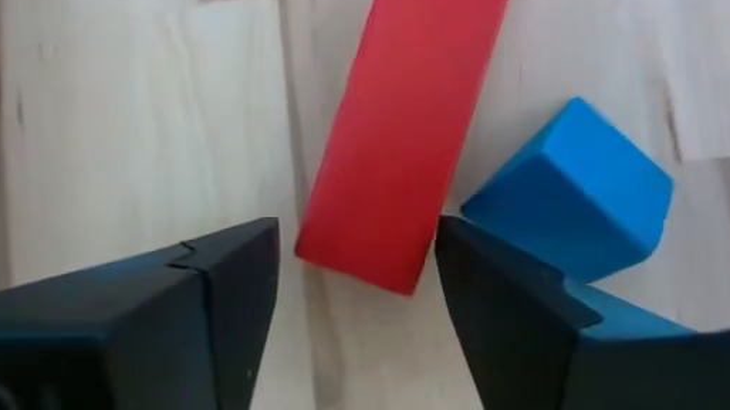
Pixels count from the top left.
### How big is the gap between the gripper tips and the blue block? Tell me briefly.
4.7 cm, roughly.

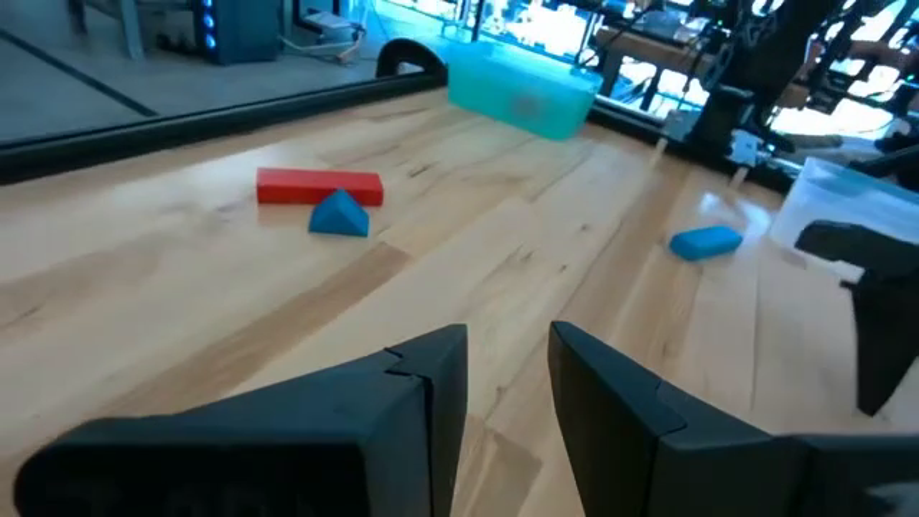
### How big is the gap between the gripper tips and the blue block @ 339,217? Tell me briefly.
23.7 cm, roughly.

